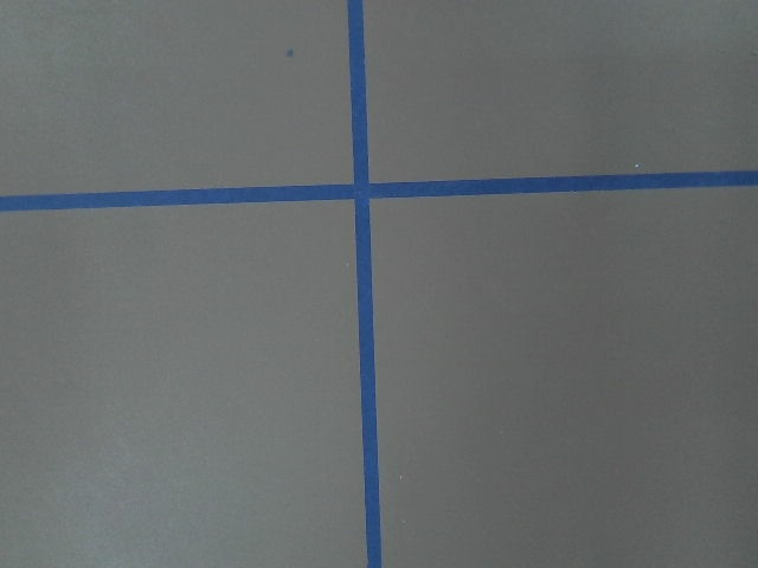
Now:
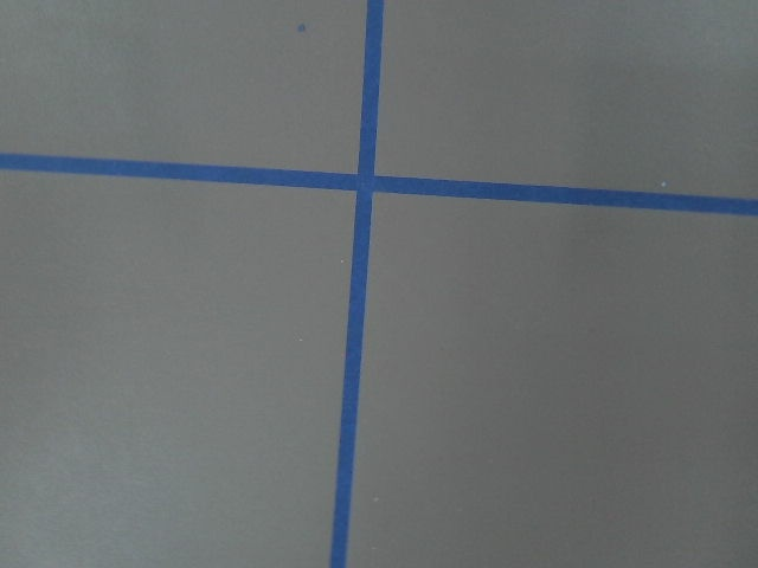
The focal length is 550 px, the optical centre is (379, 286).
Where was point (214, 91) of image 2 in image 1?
[215, 121]
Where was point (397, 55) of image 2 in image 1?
[379, 69]
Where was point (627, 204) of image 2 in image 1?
[605, 185]
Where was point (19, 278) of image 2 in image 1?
[58, 309]
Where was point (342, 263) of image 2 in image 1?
[349, 266]
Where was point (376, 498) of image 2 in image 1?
[400, 476]
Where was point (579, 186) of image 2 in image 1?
[560, 173]
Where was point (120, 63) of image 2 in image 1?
[126, 104]
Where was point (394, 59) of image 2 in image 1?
[377, 74]
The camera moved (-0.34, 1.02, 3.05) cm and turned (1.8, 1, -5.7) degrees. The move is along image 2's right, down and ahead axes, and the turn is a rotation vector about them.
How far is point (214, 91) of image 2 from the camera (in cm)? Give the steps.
Same point in image 1: (215, 121)
Lens distortion: small
Corrected for the turn = (215, 121) rotated by (-1.8, -1, 5.7) degrees = (222, 123)
Shift in y = 123 − 91 = 32 px
Pixels from centre = 123 − 286 = -163 px
Depth = (focal length × move down − pixels from centre × move ahead) / shift = (550 × 1.02 − (-163) × 3.05) / 32 = (561 − (-497.15)) / 32 = 1058.15 / 32 = 33.1 cm
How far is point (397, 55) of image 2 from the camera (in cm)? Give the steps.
Same point in image 1: (379, 69)
Lens distortion: small
Corrected for the turn = (379, 69) rotated by (-1.8, -1, 5.7) degrees = (390, 89)
Shift in y = 89 − 55 = 34 px
Pixels from centre = 89 − 286 = -197 px
Depth = (focal length × move down − pixels from centre × move ahead) / shift = (550 × 1.02 − (-197) × 3.05) / 34 = (561 − (-600.85)) / 34 = 1161.85 / 34 = 34.2 cm
